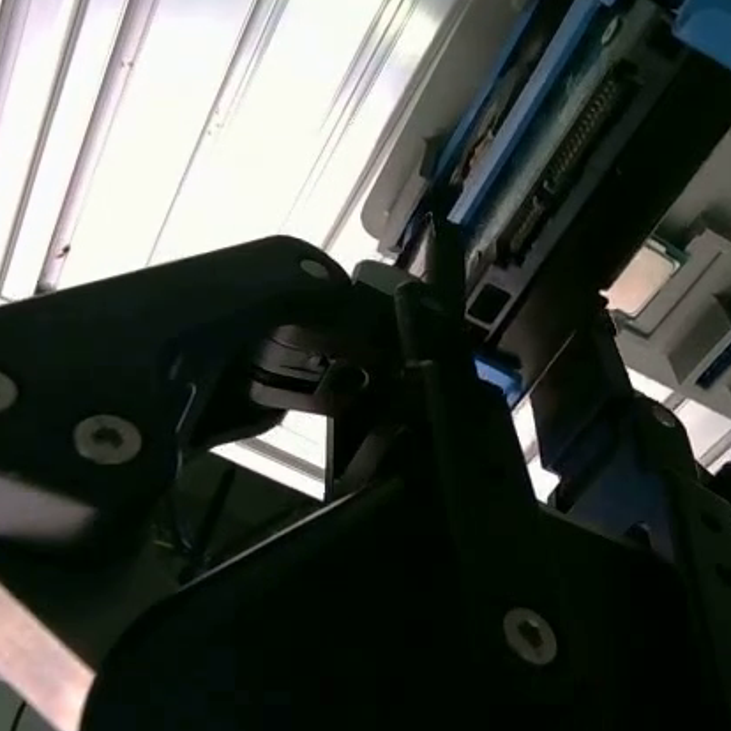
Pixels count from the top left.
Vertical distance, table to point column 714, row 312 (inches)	0.6
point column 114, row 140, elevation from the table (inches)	0.0
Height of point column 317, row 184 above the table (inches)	0.0
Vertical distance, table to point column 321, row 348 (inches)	7.4
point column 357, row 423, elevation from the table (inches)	7.4
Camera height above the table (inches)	10.8
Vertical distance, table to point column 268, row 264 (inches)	7.2
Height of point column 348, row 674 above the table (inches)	9.4
